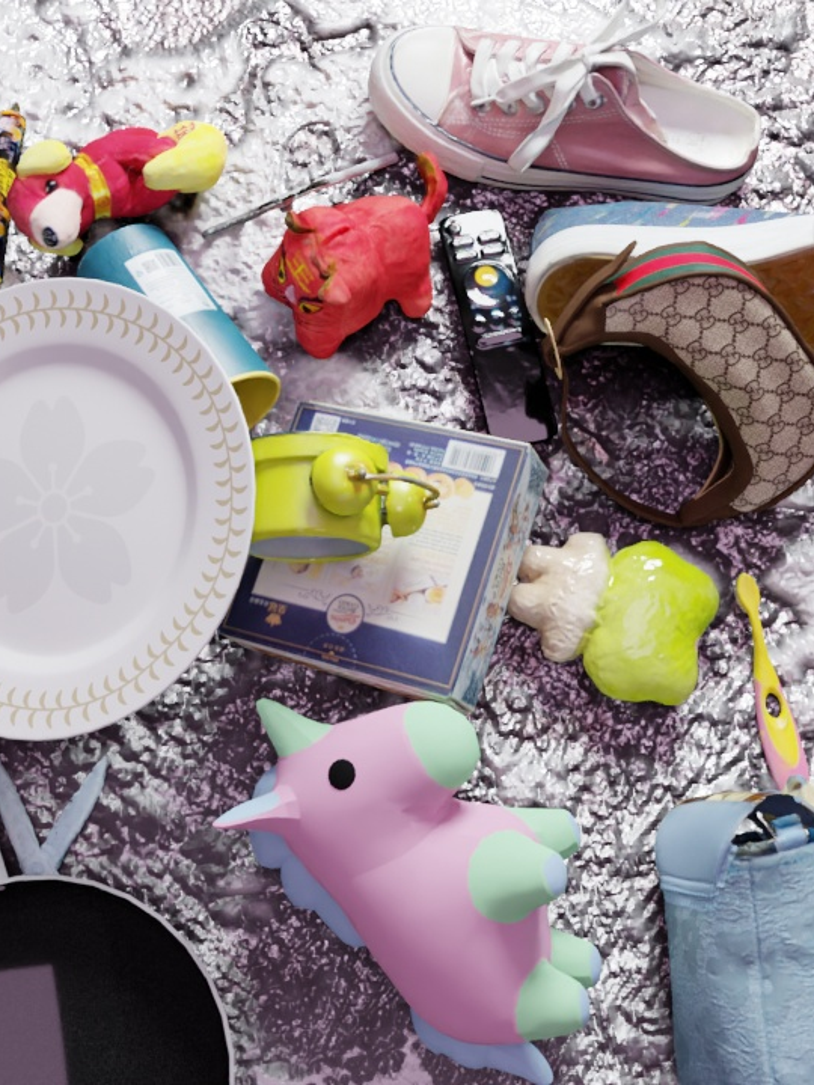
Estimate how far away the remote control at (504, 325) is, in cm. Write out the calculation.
Opposite edges: (470, 212), (528, 442)
Physical span across the line of sight ≈ 14.1 cm
Span in the image = √((528 - 470)² + (442 - 212)²) = 237 px
Focal length ≈ 1380 px
Distance from the camera = focal length · physical span / span in the image = 1380 · 14.1 / 237 = 82.1 cm
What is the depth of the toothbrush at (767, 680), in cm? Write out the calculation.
Opposite edges: (735, 580), (792, 778)
Physical span across the line of sight ≈ 11.6 cm
Span in the image = √((792 - 735)² + (778 - 580)²) = 206 px
Distance from the camera = focal length · physical span / span in the image = 1380 · 11.6 / 206 = 77.7 cm
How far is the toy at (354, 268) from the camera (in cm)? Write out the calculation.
Opposite edges: (262, 269), (446, 198)
Physical span across the line of sight ≈ 11.3 cm
Span in the image = √((446 - 262)² + (269 - 198)²) = 197 px
Distance from the camera = focal length · physical span / span in the image = 1380 · 11.3 / 197 = 79.2 cm
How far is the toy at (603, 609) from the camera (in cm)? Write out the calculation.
Opposite edges: (510, 608), (718, 608)
Physical span across the line of sight ≈ 11.7 cm
Span in the image = 718 - 510 = 208 px
Distance from the camera = focal length · physical span / span in the image = 1380 · 11.7 / 208 = 77.6 cm
